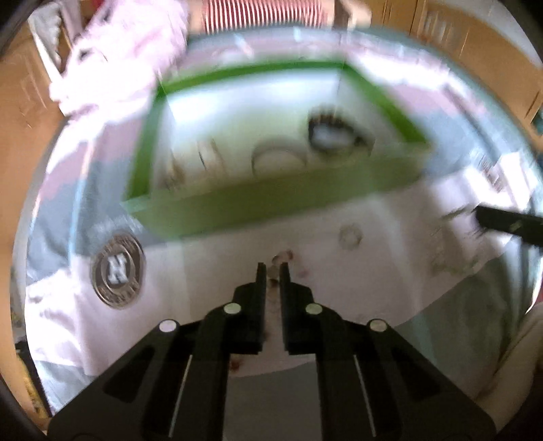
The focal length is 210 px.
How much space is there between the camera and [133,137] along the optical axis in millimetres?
265

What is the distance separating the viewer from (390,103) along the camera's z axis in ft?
0.623

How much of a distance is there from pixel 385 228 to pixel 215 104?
27.7 cm

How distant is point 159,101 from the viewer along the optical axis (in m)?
0.212

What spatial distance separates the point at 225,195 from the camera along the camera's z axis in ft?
0.468

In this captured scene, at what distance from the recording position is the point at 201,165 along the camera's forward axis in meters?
0.228

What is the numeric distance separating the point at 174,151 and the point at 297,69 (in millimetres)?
209

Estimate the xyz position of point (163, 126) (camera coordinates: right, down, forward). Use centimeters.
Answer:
(-13.9, -11.4, 22.4)

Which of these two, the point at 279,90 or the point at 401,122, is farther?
the point at 279,90

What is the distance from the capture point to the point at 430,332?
137 mm

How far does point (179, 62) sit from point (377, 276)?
0.628 m

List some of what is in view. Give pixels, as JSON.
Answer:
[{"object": "pink bead bracelet", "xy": [284, 256]}]

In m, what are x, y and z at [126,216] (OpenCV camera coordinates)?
(-0.170, 0.000, 0.201)

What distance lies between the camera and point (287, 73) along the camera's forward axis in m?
0.251

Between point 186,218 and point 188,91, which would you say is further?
point 188,91

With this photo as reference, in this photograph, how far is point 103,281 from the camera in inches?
6.53

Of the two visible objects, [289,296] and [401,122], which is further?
[401,122]

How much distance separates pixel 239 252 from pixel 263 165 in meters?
0.099
